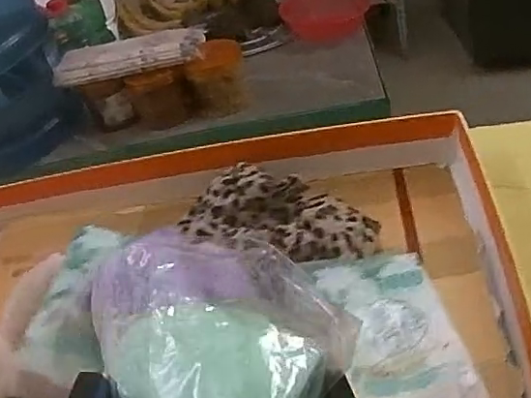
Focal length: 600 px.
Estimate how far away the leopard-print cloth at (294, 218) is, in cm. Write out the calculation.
Actual size ≈ 9.6 cm
Opposite edges: (198, 196), (381, 238)
Size in pixels = √((381 − 198)² + (238 − 196)²) = 188 px
Distance = focal length × actual size ÷ size in pixels = 600 × 9.6 ÷ 188 = 30.6 cm
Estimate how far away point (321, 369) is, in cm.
10.8
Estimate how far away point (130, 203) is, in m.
0.352
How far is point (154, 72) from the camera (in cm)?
94.2
